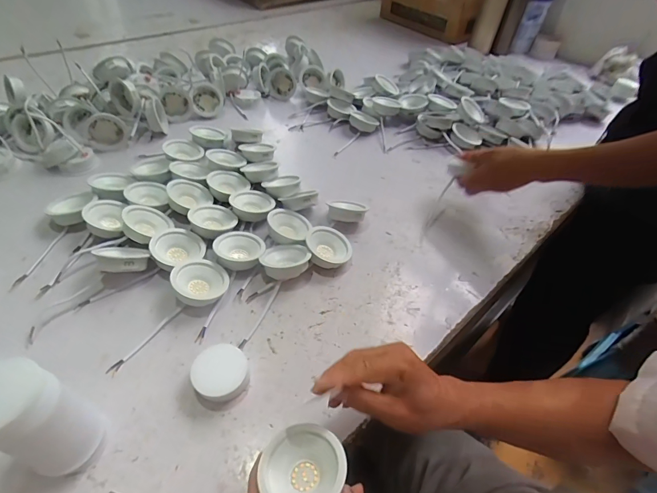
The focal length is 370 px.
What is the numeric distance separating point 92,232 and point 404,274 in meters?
0.460

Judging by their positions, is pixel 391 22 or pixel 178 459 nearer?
pixel 178 459

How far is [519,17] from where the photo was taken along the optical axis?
3.862 ft

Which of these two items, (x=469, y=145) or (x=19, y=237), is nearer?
(x=19, y=237)

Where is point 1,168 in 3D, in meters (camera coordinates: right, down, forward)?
(-0.553, -0.133, 0.619)

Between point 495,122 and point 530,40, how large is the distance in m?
0.641

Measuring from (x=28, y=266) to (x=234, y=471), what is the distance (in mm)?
403

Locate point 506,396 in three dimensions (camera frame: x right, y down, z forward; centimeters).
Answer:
(17.3, 14.6, 35.6)

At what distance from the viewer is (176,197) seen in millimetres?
587

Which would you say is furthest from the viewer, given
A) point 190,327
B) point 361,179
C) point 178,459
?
point 361,179

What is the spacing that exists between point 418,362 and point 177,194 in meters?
0.457

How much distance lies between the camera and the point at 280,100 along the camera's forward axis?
0.918m

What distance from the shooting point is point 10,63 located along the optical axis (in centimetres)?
87.9

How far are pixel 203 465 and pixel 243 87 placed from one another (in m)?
0.805

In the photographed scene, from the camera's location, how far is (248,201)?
23.87 inches

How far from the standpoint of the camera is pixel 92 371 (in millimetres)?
410

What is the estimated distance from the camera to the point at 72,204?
22.37 inches

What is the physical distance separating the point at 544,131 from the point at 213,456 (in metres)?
0.912

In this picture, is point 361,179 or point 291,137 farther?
point 291,137

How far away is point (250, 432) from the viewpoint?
38.3 cm

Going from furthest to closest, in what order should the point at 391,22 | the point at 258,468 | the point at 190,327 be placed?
the point at 391,22, the point at 190,327, the point at 258,468

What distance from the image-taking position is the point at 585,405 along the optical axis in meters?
0.344

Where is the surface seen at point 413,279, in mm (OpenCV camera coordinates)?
(124, 48, 537)
